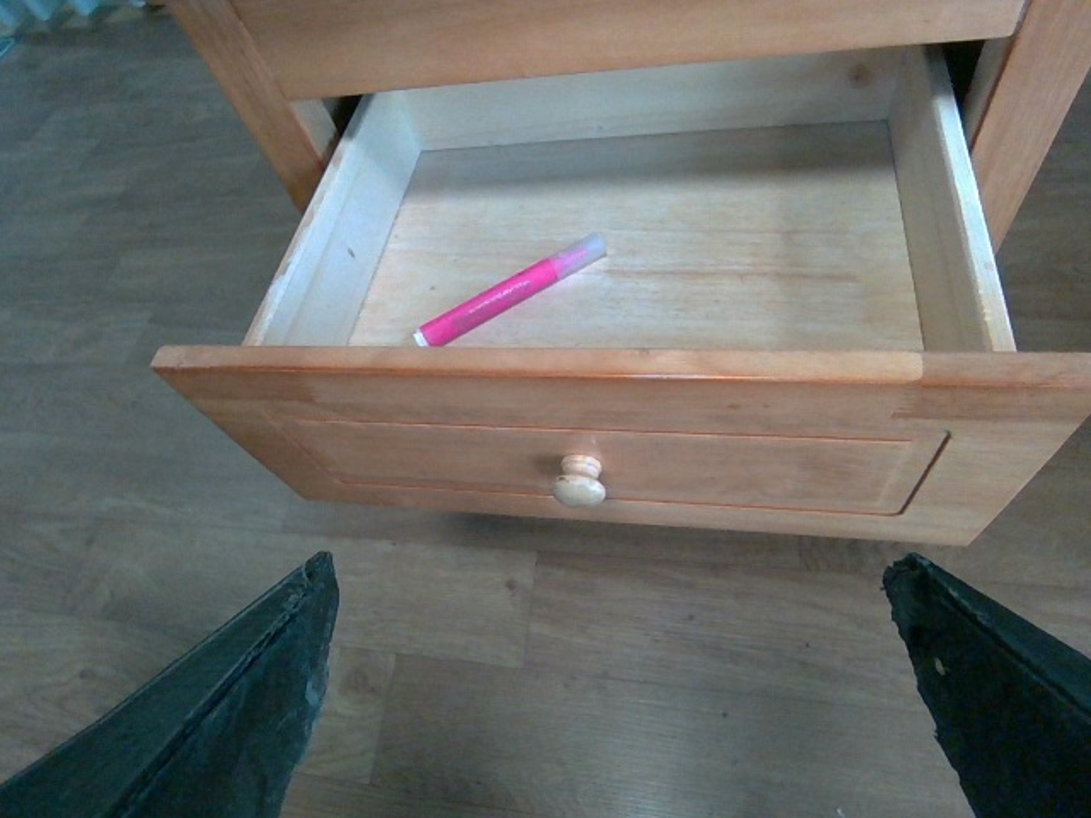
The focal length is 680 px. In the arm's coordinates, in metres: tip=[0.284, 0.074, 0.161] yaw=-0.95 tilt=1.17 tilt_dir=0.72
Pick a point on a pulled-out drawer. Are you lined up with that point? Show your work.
Pulled-out drawer: at (582, 403)
Spot straight below the gripper: below the image
Offset right in the image ≈ -0.021 m
Offset up in the image ≈ 0.125 m
Image right, in the arm's axes = (cos(yaw), sin(yaw)) = (cos(-0.95), sin(-0.95)) = (0.582, -0.813)
Image up, in the arm's axes = (-sin(yaw), cos(yaw)) = (0.813, 0.582)
Move = offset right × image right + offset up × image up = -0.021 × (0.582, -0.813) + 0.125 × (0.813, 0.582) = (0.089, 0.090) m
Goal = tip + move = (0.284, 0.074) + (0.089, 0.090) = (0.373, 0.164) m
Distance to move = √(0.089² + 0.090²) = 0.127 m
Lined up (within 0.02 m)? 0.127 ≥ 0.02, so no
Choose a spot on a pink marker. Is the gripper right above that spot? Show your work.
Pink marker: at (508, 292)
Spot straight below the gripper: below the image
Offset right in the image ≈ -0.076 m
Offset up in the image ≈ 0.267 m
Image right, in the arm's axes = (cos(yaw), sin(yaw)) = (cos(-0.95), sin(-0.95)) = (0.582, -0.813)
Image up, in the arm's axes = (-sin(yaw), cos(yaw)) = (0.813, 0.582)
Move = offset right × image right + offset up × image up = -0.076 × (0.582, -0.813) + 0.267 × (0.813, 0.582) = (0.173, 0.217) m
Goal = tip + move = (0.284, 0.074) + (0.173, 0.217) = (0.457, 0.291) m
Distance to move = √(0.173² + 0.217²) = 0.278 m
Lined up (within 0.02 m)? 0.278 ≥ 0.02, so no
